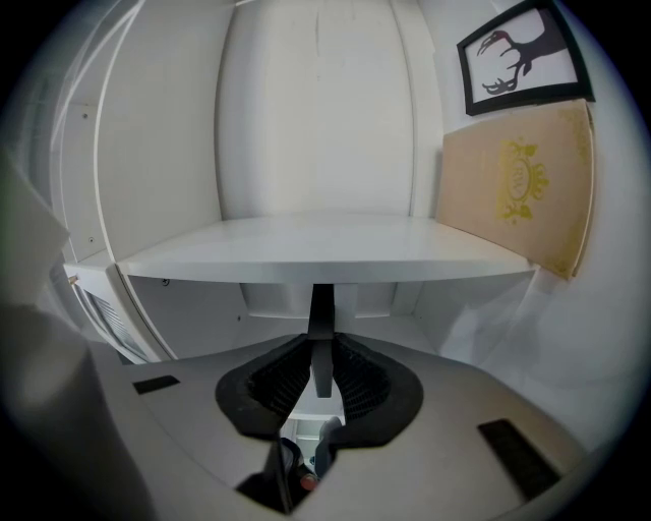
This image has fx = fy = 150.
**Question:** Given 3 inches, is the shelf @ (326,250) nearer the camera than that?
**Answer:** Nope.

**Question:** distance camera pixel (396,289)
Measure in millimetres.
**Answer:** I'd estimate 381 millimetres.

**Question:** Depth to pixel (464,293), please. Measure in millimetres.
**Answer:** Roughly 222 millimetres from the viewpoint.

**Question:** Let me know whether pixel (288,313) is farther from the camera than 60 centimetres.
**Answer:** Nope.

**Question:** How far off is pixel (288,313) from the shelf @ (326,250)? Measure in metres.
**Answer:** I get 0.373 metres.

